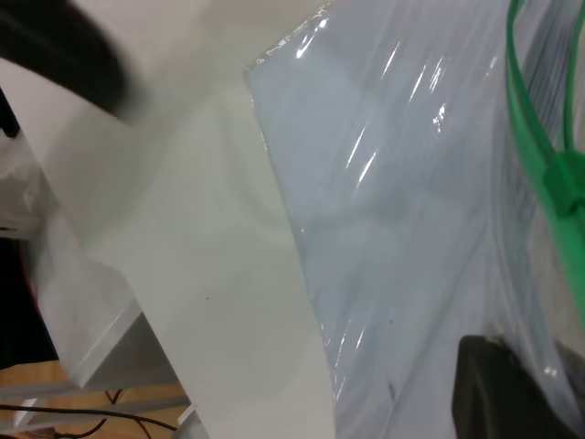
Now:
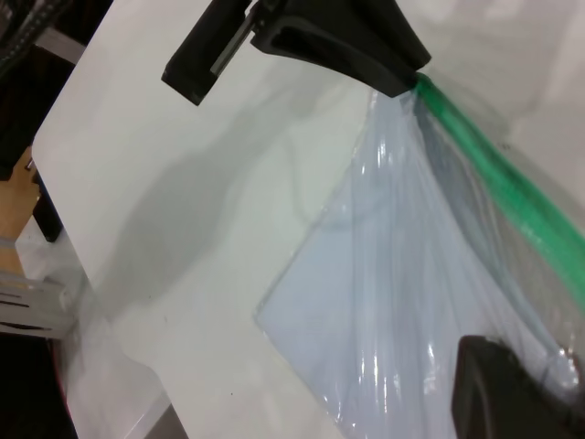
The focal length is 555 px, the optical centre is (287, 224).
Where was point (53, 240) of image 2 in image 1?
[13, 137]
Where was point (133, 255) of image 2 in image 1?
[94, 149]
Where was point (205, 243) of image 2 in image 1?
[175, 135]
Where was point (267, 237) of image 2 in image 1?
[247, 128]
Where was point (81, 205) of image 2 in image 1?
[33, 91]
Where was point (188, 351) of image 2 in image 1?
[159, 256]
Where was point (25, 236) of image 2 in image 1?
out of view
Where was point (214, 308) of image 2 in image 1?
[186, 209]
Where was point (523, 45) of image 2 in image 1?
out of view
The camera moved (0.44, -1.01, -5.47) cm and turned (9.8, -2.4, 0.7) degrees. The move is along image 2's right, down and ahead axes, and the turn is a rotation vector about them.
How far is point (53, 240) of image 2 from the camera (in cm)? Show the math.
Same point in image 1: (13, 137)
Lens distortion: small
Corrected for the turn = (13, 137) rotated by (-9.8, 2.4, -0.7) degrees = (44, 236)
Parallax in x = 44 - 53 = -9 px, too small to triangulate
Estimated depth ≈ 139.6 cm
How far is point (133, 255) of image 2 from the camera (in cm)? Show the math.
Same point in image 1: (94, 149)
Lens distortion: small
Corrected for the turn = (94, 149) rotated by (-9.8, 2.4, -0.7) degrees = (121, 247)
Parallax in x = 121 - 133 = -12 px
Pixels from centre = 121 - 287 = -166 px
Depth = (focal length * move right - pixels from centre * move ahead) / parallax = (555 * 0.44 - (-166) * (-5.47)) / (-12) = (244.2 - 908.02) / (-12) = -663.82 / (-12) = 55.3 cm
